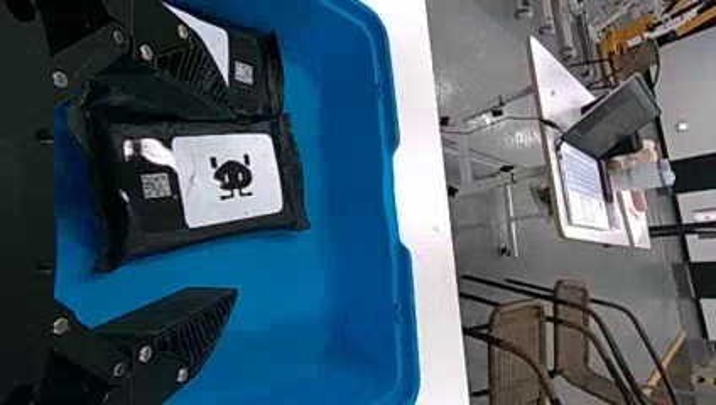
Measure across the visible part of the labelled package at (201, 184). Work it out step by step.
True span: about 13.1 cm
Edge pixels: (95, 193), (301, 177)
Span in the image = sqrt((301 - 95)^2 + (193 - 177)^2) = 207 px
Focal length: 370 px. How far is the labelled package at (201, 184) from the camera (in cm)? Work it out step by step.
Distance from the camera = focal length * true span / span in the image = 370 * 13.1 / 207 = 23.4 cm
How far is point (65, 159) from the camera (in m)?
0.20
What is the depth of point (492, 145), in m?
2.39
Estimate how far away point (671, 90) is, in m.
6.00
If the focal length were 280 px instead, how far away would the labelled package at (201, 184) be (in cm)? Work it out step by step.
Distance from the camera = focal length * true span / span in the image = 280 * 13.1 / 207 = 17.7 cm
